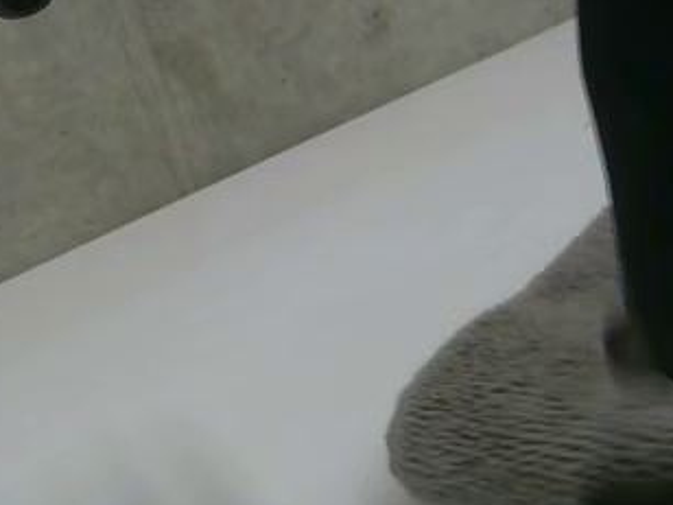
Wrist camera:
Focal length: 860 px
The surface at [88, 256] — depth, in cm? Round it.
64

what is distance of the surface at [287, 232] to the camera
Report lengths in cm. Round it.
56

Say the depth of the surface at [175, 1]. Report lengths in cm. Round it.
67

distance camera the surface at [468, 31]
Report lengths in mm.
812

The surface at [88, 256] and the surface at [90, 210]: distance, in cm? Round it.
5

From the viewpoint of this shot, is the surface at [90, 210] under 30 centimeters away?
Nope

